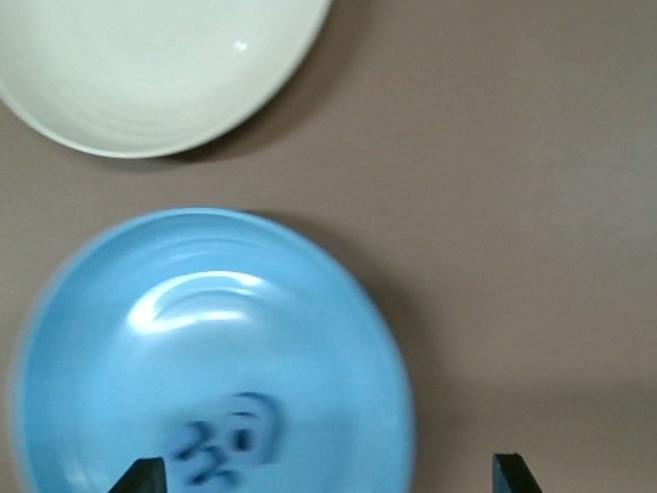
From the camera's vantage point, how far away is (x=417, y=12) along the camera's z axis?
10.31 inches

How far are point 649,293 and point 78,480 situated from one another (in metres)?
0.289

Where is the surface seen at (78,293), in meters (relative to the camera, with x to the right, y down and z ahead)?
(-0.121, 0.023, 0.277)

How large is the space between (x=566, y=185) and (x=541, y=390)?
0.093 meters

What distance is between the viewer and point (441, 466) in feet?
0.837

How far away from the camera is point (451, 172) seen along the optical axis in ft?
0.840

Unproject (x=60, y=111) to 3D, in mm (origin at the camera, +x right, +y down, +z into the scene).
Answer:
(-137, -69, 295)

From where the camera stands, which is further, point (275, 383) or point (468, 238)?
point (275, 383)

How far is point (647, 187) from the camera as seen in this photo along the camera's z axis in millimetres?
232

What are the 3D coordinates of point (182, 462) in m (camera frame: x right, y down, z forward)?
(-0.076, 0.112, 0.290)

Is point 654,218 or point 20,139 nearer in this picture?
point 654,218

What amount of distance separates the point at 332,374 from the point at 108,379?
0.119m

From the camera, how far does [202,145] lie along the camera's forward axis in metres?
0.293

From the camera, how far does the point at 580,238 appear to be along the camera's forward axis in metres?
0.239

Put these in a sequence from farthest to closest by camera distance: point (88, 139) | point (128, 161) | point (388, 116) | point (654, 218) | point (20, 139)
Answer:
point (20, 139) > point (128, 161) > point (88, 139) > point (388, 116) > point (654, 218)

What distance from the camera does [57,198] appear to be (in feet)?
1.046

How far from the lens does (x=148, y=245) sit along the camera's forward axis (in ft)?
0.890

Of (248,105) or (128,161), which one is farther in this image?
(128,161)

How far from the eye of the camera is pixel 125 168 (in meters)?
0.306

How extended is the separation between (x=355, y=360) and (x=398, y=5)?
17.1 centimetres

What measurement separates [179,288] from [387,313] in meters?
0.106

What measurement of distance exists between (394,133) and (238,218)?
0.274 ft

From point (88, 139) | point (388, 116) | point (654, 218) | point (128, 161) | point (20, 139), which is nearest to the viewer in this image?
point (654, 218)
